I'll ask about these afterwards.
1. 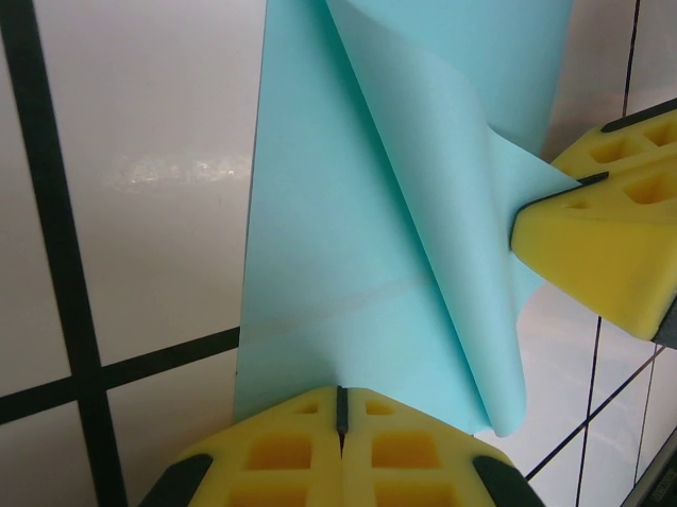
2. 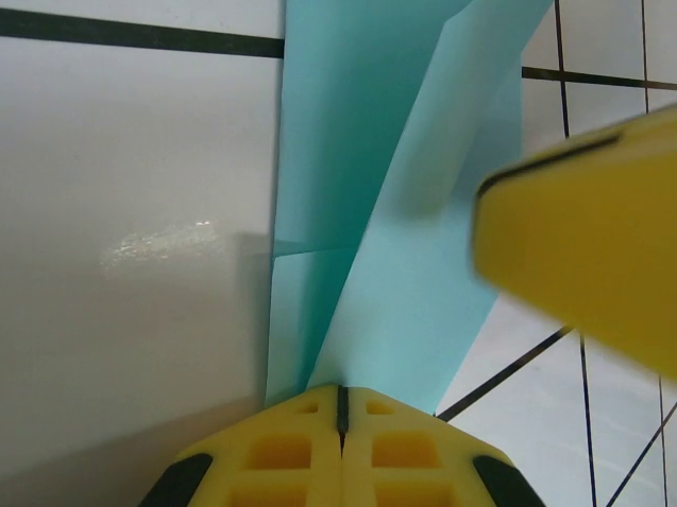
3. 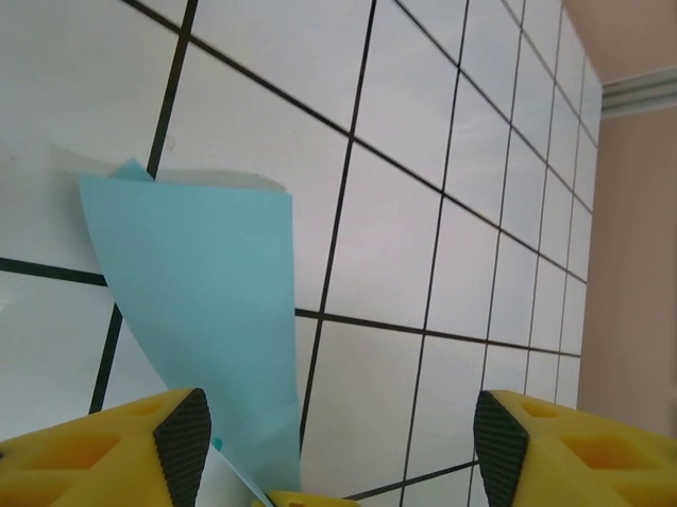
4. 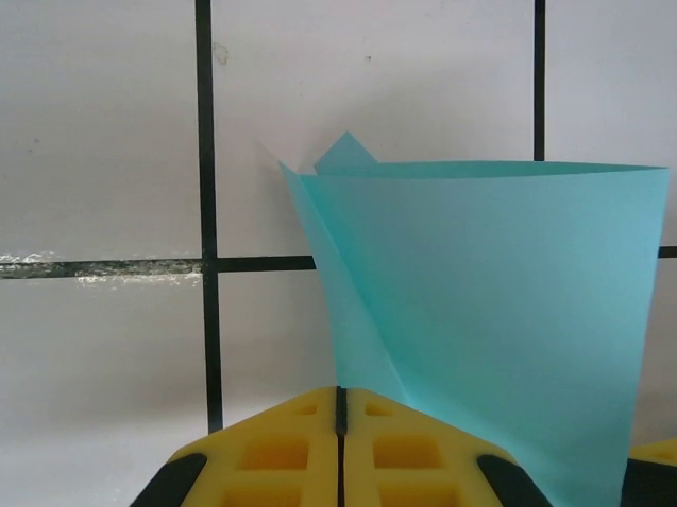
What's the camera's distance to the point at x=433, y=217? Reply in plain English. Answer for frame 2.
Depth: 116 mm.
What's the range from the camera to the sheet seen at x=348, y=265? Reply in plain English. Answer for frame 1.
Somewhere near 91 mm.
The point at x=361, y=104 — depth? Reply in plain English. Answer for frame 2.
100 mm.
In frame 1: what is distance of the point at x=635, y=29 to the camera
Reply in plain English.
The point at x=635, y=29 sits about 166 mm away.
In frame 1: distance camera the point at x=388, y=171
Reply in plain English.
Maybe 93 mm.
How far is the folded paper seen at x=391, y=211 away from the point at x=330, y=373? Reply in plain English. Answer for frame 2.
About 42 mm, straight-line.
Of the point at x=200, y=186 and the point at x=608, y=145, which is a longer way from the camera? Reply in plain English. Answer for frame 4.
The point at x=608, y=145, I'd say.
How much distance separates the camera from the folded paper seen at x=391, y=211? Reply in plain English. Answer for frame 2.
The folded paper seen at x=391, y=211 sits about 106 mm away.
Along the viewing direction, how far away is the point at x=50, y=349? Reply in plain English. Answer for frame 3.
Estimated at 134 mm.
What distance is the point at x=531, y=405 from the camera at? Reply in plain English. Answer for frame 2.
154 mm, roughly.
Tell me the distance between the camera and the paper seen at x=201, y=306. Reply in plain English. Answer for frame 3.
172 mm or so.
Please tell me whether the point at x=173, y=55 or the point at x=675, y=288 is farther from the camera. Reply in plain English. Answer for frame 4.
Probably the point at x=675, y=288.
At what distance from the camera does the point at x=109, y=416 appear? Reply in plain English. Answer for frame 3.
Close to 76 mm.
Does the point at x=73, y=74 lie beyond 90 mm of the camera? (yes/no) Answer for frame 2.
no
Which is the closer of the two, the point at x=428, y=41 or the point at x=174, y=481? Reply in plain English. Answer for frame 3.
The point at x=174, y=481 sits closer.
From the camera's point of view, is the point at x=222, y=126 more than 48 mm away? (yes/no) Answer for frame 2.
yes
